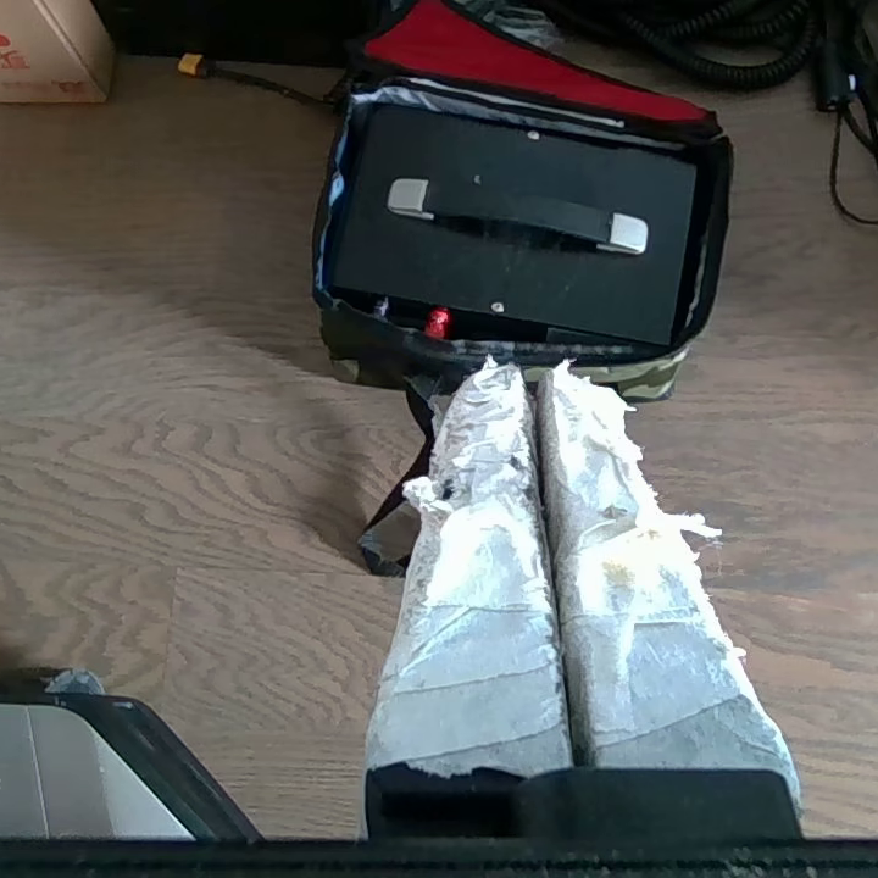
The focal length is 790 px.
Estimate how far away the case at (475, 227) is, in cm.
58.8
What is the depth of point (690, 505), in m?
0.684
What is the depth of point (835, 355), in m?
0.716
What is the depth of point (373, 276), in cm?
59.4
